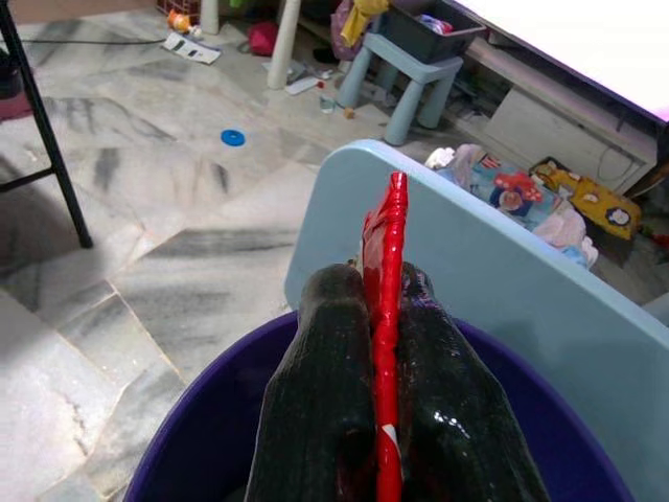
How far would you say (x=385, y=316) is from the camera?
0.231 ft

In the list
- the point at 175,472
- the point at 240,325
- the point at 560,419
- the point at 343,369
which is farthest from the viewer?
the point at 240,325

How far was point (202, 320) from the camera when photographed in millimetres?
883

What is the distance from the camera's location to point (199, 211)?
1.061m

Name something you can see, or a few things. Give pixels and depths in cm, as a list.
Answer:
- red wrapper (388, 272): 7.3 cm

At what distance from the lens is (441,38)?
4.295ft

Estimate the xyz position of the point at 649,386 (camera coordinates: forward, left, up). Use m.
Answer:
(0.288, -0.212, -0.091)

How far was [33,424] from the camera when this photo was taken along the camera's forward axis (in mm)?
692

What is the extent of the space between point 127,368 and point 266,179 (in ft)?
2.059

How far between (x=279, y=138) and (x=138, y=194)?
48.5 cm

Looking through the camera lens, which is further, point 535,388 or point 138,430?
point 138,430

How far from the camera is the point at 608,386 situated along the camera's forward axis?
30.3 cm

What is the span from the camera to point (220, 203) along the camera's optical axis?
1.099 meters

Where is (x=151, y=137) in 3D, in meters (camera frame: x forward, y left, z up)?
(1.175, 0.522, 0.320)

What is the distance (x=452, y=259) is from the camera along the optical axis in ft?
1.067

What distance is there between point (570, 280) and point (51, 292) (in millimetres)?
907

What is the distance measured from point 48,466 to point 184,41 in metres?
1.408

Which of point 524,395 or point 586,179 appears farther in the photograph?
point 586,179
